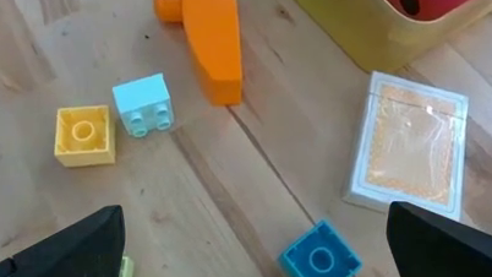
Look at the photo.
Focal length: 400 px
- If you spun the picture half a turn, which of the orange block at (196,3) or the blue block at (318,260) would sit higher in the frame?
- The blue block.
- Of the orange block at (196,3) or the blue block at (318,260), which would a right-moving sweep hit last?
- The blue block.
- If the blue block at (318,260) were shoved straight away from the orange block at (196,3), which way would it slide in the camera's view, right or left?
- Right.
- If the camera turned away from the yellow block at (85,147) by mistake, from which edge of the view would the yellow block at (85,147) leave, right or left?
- Left.
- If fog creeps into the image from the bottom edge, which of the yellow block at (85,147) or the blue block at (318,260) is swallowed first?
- The blue block.
